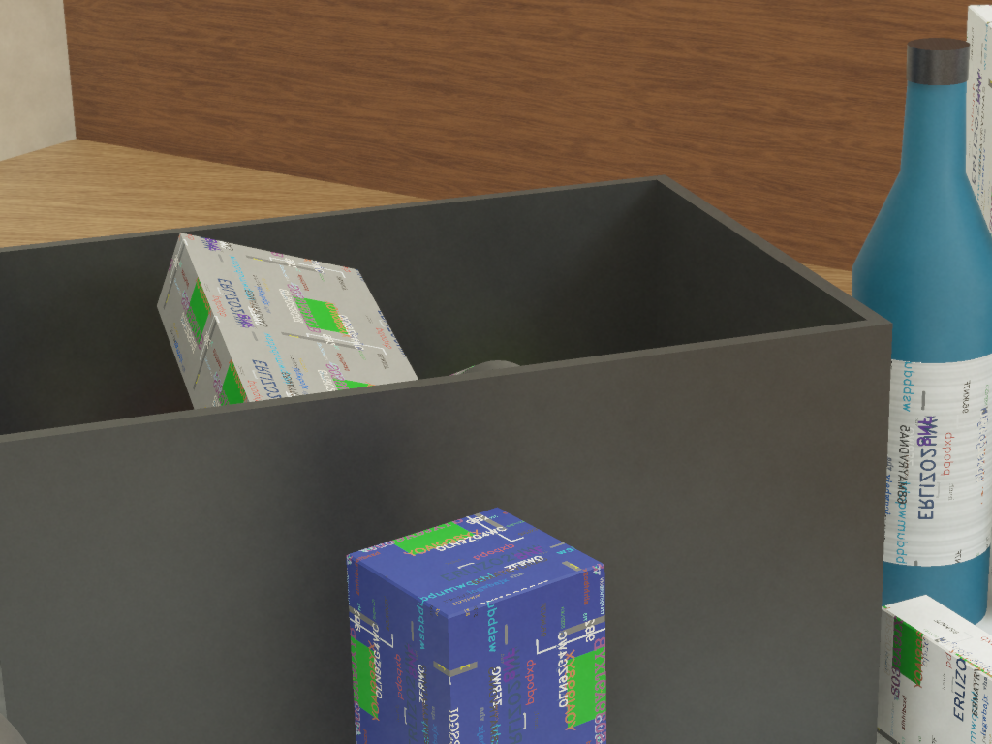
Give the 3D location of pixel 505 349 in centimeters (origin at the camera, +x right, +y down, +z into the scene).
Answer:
(0.5, -1.2, 115.3)

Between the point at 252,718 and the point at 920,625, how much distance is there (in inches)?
12.27

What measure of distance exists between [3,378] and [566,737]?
0.407 meters

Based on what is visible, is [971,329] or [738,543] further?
[971,329]

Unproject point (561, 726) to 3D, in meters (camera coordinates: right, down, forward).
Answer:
(0.024, 0.129, 0.796)

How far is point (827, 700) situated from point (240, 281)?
1.075 feet

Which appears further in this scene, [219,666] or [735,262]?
[735,262]

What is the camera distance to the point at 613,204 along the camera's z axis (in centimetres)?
114.5

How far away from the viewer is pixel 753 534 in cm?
93.7

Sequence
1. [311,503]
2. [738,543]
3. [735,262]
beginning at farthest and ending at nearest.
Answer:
[735,262], [738,543], [311,503]

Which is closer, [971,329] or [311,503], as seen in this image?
[311,503]

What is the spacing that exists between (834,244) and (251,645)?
339.3 cm

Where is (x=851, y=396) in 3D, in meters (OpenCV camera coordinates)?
(0.151, 0.010, 0.929)

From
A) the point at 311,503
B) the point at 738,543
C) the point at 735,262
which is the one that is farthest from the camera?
the point at 735,262

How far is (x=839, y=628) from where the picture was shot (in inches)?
38.04

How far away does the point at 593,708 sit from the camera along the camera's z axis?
80.3 cm

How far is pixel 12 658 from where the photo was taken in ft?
2.795

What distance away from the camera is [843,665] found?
3.193 feet

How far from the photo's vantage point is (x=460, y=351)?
1.146 metres

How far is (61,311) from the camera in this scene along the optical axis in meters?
1.074

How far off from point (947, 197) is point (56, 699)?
493mm

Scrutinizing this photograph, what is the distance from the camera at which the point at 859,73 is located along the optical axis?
403.4cm

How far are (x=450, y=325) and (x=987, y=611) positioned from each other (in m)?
0.321
